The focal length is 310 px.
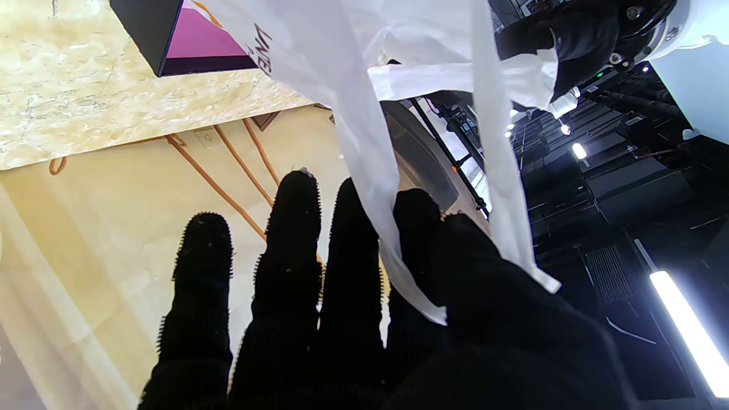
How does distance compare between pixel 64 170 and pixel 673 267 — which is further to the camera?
pixel 673 267

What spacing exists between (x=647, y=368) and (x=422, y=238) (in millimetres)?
2241

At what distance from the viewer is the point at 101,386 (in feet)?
1.000

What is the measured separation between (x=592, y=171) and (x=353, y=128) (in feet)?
11.914

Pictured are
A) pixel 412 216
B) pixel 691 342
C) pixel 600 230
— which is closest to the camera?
pixel 412 216

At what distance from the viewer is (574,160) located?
10.424 ft

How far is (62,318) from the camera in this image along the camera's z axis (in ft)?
1.027

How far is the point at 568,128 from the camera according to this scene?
339.1 cm

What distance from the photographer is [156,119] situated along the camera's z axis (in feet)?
1.439

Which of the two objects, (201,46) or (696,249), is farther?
(696,249)

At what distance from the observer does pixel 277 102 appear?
62.9 centimetres

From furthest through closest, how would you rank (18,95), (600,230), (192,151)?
1. (600,230)
2. (192,151)
3. (18,95)

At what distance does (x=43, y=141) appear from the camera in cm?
34.7

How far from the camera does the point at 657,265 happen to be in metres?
1.991

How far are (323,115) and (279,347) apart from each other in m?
0.749

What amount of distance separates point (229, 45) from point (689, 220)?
9.825 feet

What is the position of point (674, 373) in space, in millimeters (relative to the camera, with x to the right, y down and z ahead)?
(1562, 821, 1463)

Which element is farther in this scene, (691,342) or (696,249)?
(696,249)

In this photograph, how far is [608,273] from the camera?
2.146 m

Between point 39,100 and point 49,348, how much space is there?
24.0 centimetres

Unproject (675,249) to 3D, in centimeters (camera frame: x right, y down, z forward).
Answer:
(212.0, 29.9, 199.2)

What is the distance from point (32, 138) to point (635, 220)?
125.43 inches

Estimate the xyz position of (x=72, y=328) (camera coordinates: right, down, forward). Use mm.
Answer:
(-285, 128, 314)
